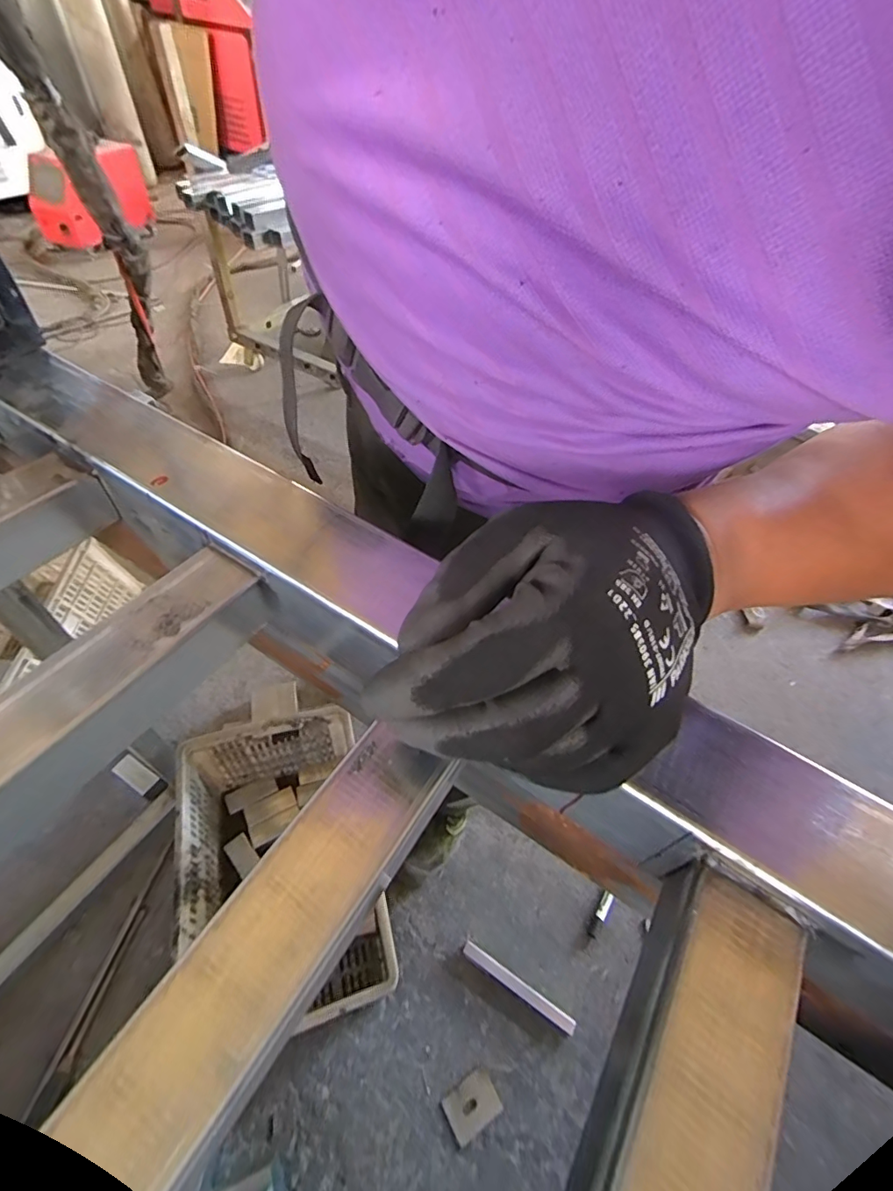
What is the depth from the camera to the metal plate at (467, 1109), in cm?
80.9
